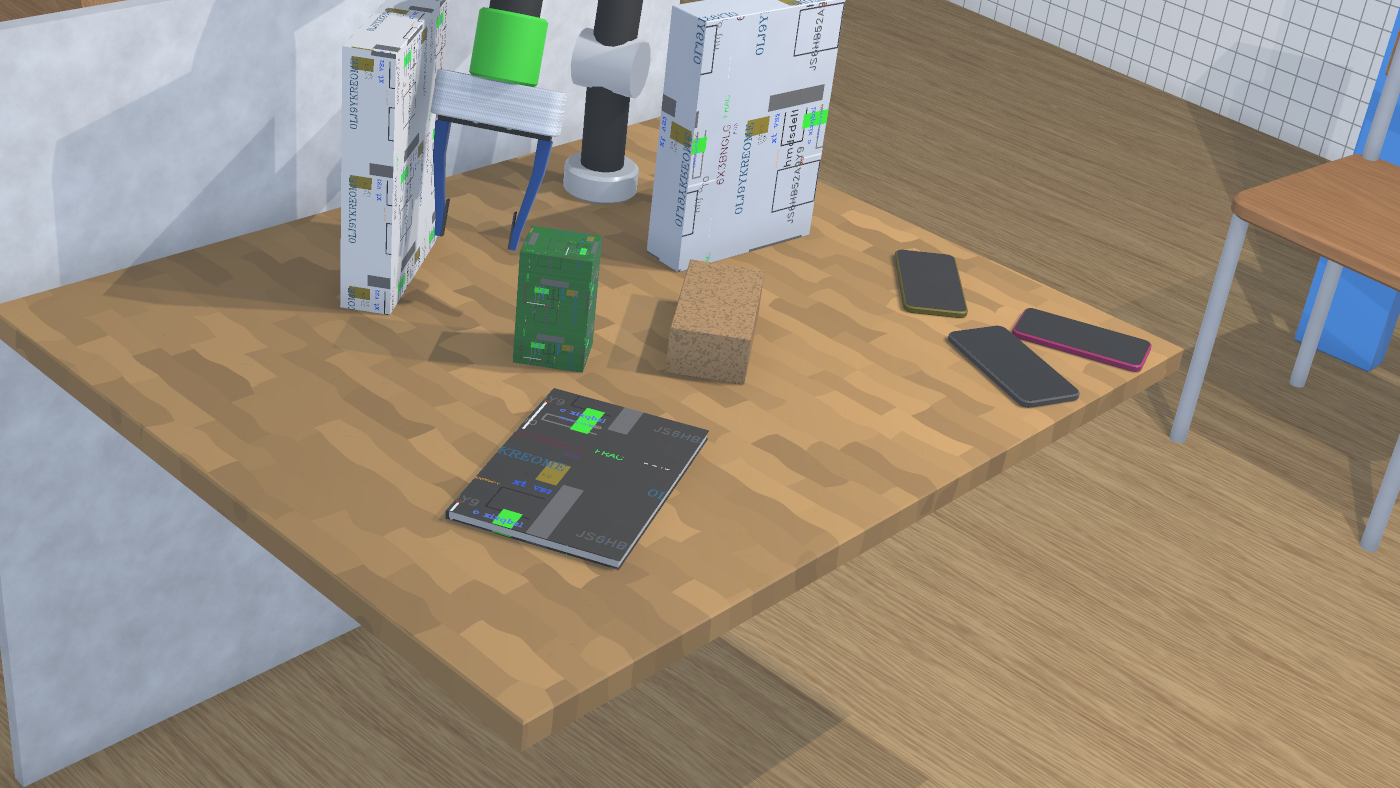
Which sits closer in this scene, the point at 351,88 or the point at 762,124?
the point at 351,88

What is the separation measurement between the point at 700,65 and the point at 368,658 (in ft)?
3.15

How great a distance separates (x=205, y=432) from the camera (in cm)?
161.1

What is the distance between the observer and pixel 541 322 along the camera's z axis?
175.4cm

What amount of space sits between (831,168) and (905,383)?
2.21 metres

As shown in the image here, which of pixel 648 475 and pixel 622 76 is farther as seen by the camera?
pixel 622 76

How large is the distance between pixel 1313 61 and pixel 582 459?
129.38 inches

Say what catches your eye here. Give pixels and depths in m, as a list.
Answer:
- phone [1082,339]: 1.945 m
- box [388,151]: 1.745 m

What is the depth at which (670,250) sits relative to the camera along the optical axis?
1996mm

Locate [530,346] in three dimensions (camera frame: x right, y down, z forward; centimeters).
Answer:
(-16.9, -4.7, 176.9)

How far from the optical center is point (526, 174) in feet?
7.17

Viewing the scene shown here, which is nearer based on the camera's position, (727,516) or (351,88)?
(727,516)

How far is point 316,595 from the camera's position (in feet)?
7.62

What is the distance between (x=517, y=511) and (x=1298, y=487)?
1.88 metres

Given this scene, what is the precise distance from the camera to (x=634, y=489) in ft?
5.21

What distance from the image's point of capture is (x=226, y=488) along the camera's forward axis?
1538mm

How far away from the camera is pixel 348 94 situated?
5.646ft

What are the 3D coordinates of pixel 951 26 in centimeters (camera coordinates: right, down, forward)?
(70.7, -103.3, 497.4)
